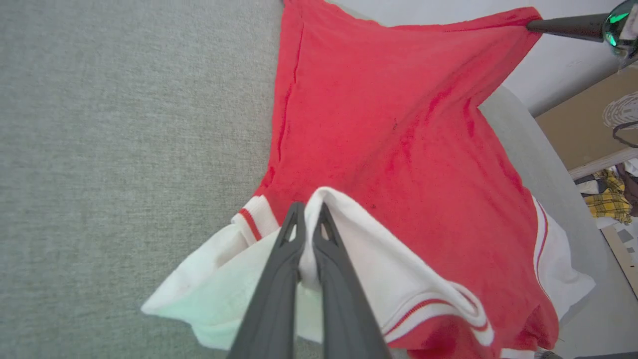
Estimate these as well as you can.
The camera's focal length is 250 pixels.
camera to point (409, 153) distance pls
about 21.8 cm
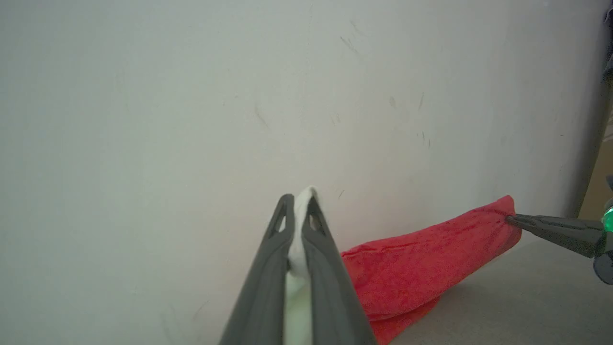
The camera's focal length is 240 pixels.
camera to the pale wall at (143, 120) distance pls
about 22.0 cm
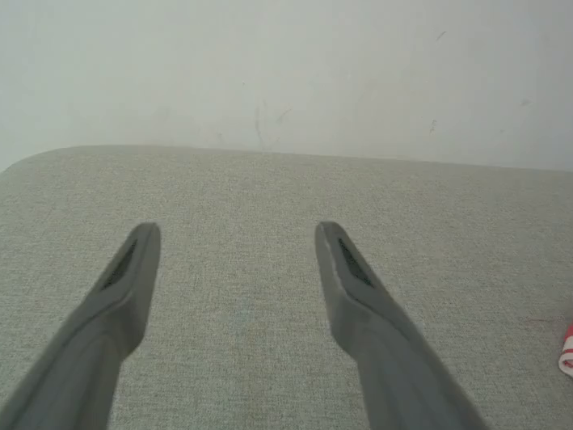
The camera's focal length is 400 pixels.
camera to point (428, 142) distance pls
about 63.3 cm
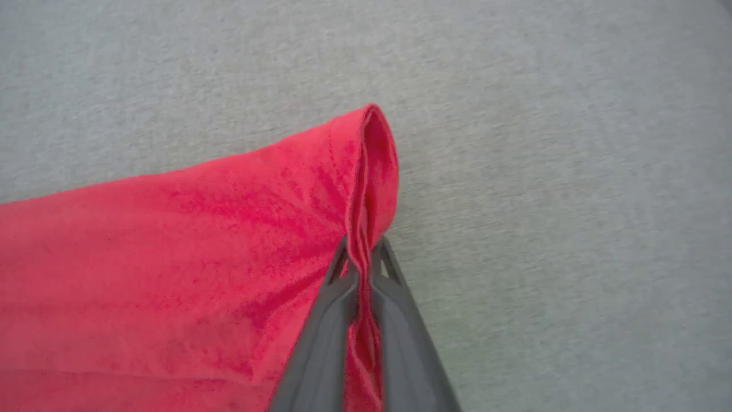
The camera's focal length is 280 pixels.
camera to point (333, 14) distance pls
about 16.6 cm
